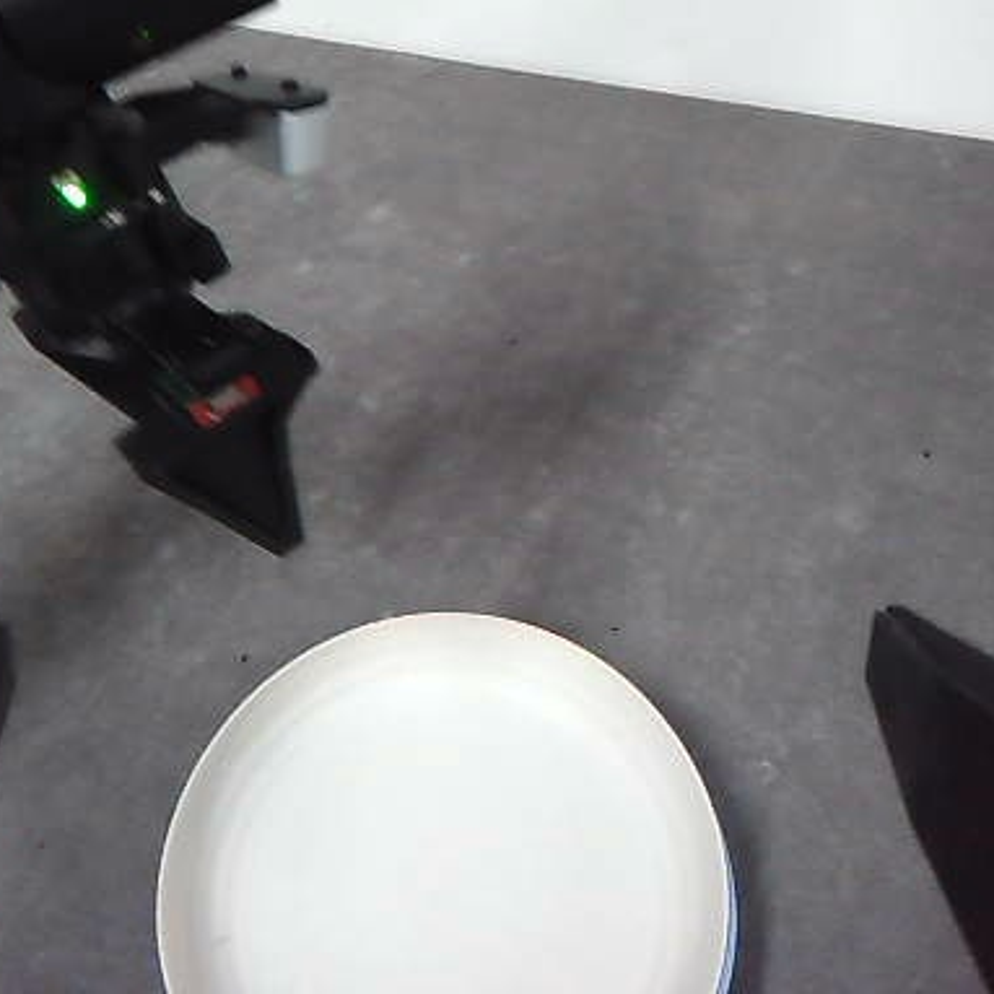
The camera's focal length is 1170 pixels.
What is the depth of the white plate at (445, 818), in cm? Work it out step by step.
Physical size ≈ 20.4 cm
Opposite edges: (177, 803), (712, 803)
Size in pixels = 712 − 177 = 535 px
Depth = focal length × physical size / size in pixels = 1170 × 20.4 / 535 = 44.6 cm
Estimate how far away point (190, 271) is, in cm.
36.8
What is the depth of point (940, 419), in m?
0.59
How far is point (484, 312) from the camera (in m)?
0.69
